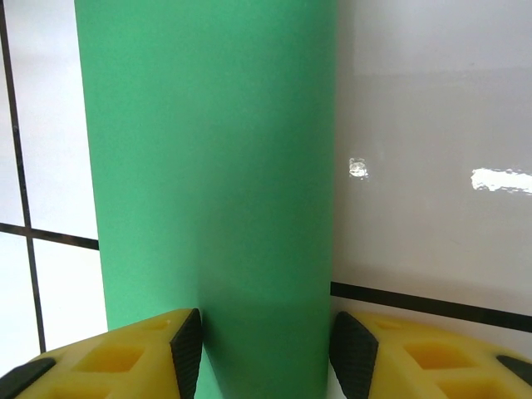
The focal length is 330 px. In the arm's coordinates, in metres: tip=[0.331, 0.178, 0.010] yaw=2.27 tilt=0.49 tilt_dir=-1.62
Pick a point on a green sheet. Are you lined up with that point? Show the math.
Green sheet: pixel (209, 95)
Spot straight below the gripper: (273, 324)
Error right in the picture ~ -0.009 m
Error up in the picture ~ 0.061 m
Picture right, in the arm's axes = (cos(yaw), sin(yaw)) = (cos(2.27), sin(2.27)) = (-0.644, 0.765)
Picture up, in the arm's axes = (-sin(yaw), cos(yaw)) = (-0.765, -0.644)
Move = error right * picture right + error up * picture up = -0.009 * (-0.644, 0.765) + 0.061 * (-0.765, -0.644) = (-0.041, -0.046) m
Goal = tip + move = (0.331, 0.178) + (-0.041, -0.046) = (0.290, 0.132) m
Length of the move = sqrt((-0.041)**2 + (-0.046)**2) = 0.062 m
Lined up (within 0.02 m)? 0.062 >= 0.02, so no
